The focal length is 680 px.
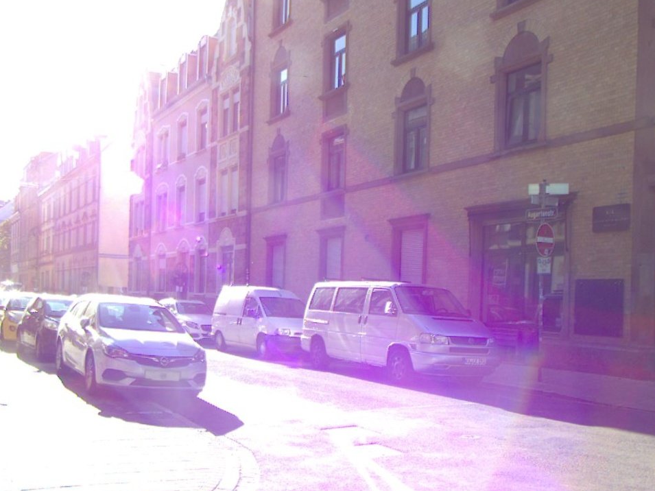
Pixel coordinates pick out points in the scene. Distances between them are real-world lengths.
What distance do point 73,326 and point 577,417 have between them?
768 cm

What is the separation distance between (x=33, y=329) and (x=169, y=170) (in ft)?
75.8

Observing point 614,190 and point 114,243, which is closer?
point 614,190

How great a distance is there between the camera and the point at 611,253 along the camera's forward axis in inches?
560

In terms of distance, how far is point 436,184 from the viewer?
731 inches

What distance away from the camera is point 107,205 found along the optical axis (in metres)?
50.7

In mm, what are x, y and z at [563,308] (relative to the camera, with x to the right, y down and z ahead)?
(4944, 1309, 15086)

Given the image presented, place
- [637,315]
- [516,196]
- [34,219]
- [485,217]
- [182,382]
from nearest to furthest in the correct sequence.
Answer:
1. [182,382]
2. [637,315]
3. [516,196]
4. [485,217]
5. [34,219]

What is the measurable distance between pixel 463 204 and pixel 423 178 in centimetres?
194

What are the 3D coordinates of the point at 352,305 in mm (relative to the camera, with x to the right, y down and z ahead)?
(491, 1245, 14587)

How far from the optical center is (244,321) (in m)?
17.9

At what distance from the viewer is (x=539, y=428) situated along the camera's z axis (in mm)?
8289

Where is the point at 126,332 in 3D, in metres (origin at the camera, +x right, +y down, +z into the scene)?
(-2.97, 1.23, 9.65)

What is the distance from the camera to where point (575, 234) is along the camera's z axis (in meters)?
15.0

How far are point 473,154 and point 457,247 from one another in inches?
88.4

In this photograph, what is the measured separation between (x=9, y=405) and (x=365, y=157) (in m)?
15.1

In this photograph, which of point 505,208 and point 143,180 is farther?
point 143,180

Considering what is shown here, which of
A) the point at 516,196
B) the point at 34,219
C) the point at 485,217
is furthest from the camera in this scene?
the point at 34,219

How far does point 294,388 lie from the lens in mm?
10854

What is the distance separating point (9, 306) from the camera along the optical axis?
59.0ft

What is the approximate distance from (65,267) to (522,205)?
5351 cm

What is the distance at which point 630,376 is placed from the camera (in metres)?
13.4
